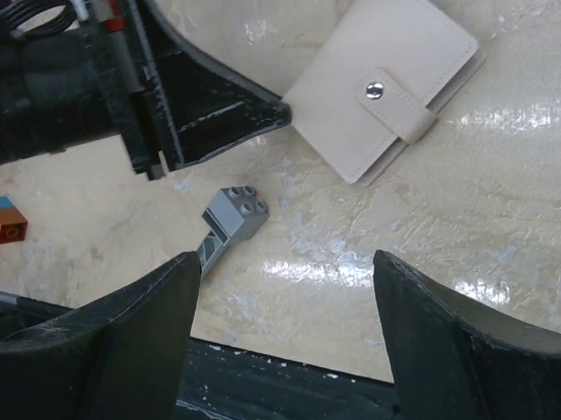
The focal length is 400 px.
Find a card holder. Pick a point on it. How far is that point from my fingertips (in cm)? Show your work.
Where the fingertips would meet: pixel (284, 259), depth ≈ 14.9 cm
Card holder: pixel (396, 58), depth ≈ 22.0 cm
Ahead = object depth − fingertip depth = 22.0 − 14.9 = 7.1 cm
Right of the fingertips ≈ 6.1 cm
Down from the fingertips ≈ -10.2 cm
Straight-line distance = √(ahead² + right² + down²) = √(7.1² + 6.1² + (-10.2)²) = 13.8 cm
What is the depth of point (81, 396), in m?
0.065
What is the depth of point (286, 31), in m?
0.282
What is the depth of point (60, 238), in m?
0.479
